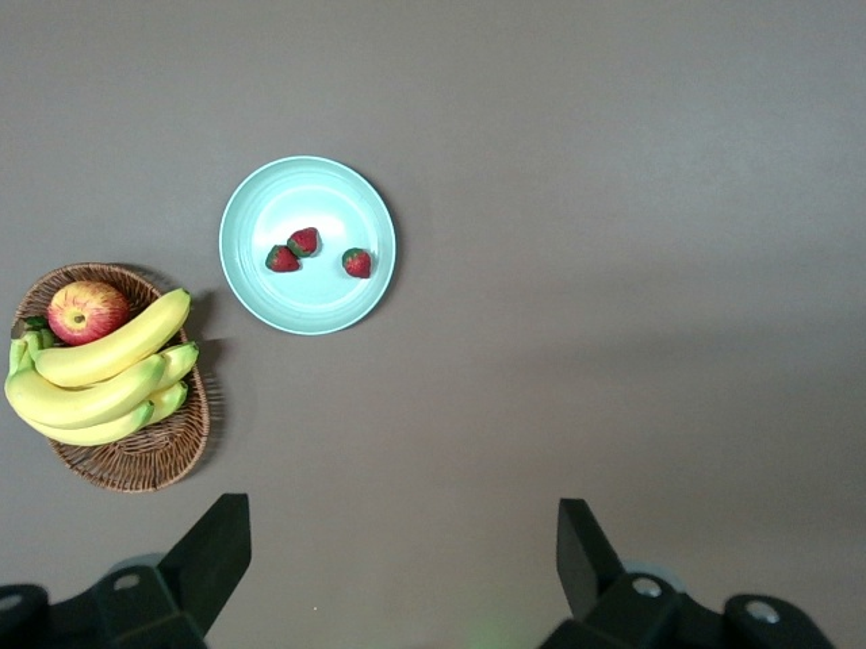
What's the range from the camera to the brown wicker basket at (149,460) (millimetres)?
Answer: 642 mm
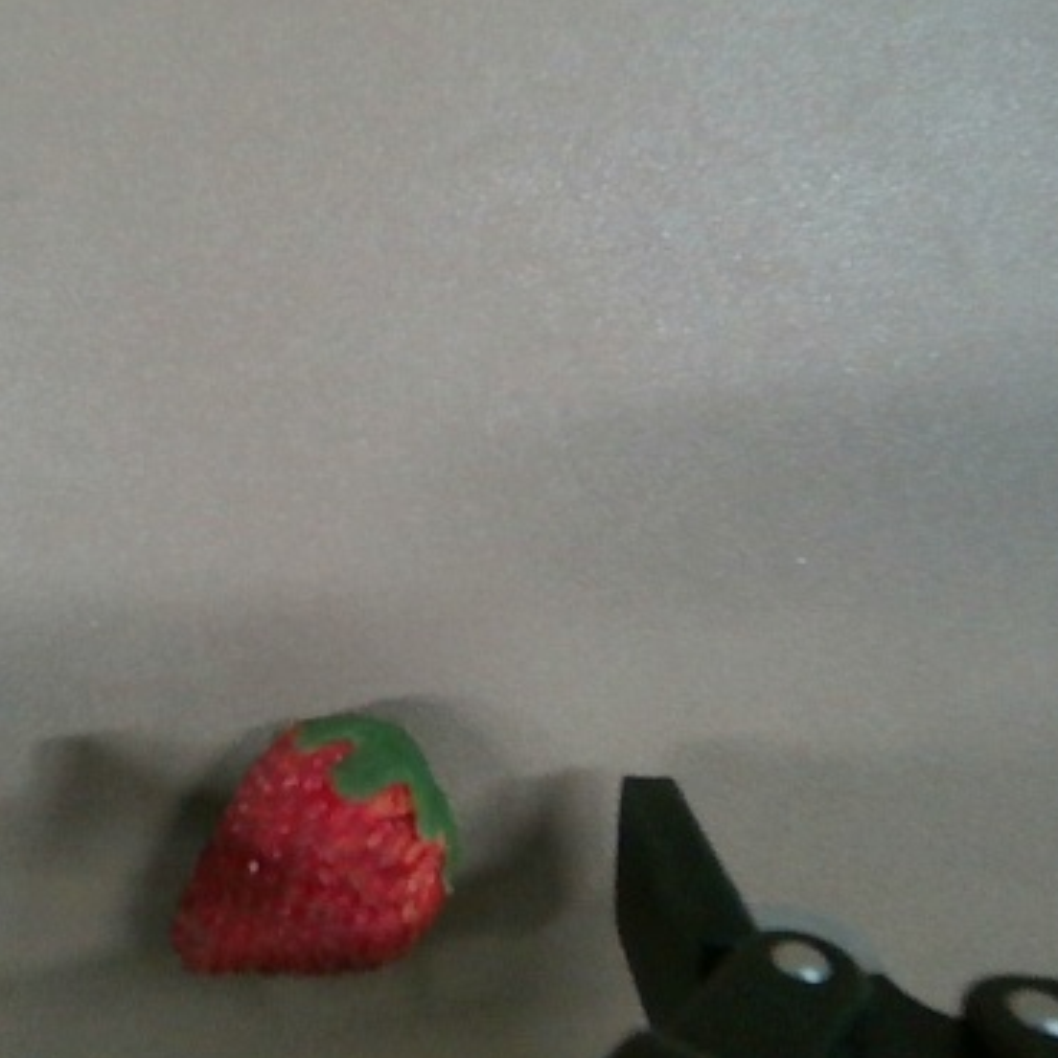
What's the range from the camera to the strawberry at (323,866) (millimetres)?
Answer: 137 mm
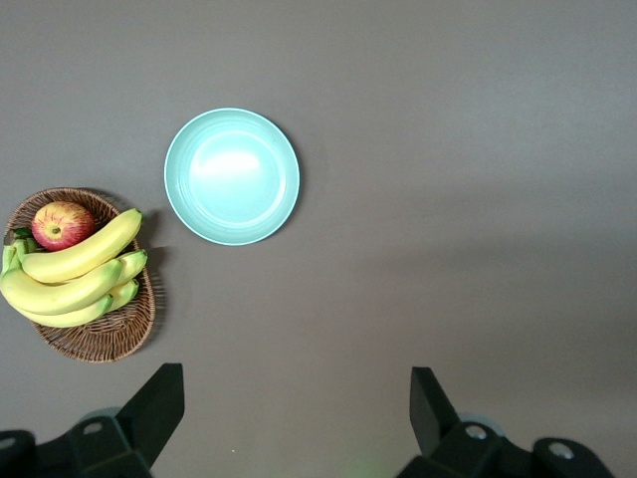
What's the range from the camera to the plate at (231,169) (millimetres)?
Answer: 579 mm
